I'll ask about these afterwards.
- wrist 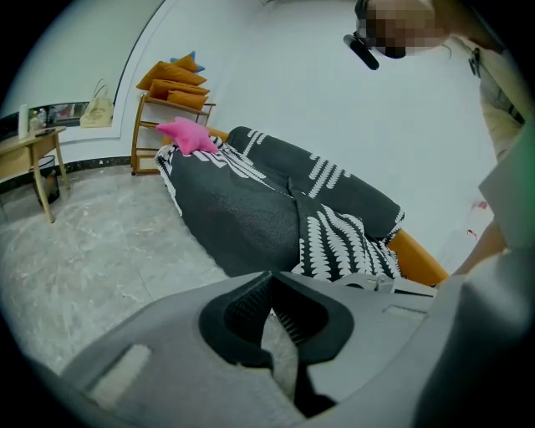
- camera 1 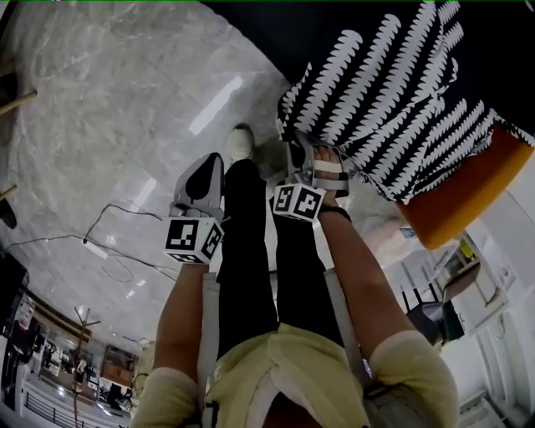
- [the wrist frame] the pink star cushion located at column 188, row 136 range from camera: 22in.
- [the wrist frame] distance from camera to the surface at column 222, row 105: 44in.
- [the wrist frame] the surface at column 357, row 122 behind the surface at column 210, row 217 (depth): 9in.
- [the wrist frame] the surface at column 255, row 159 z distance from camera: 38in.
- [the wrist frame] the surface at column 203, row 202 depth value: 18in.
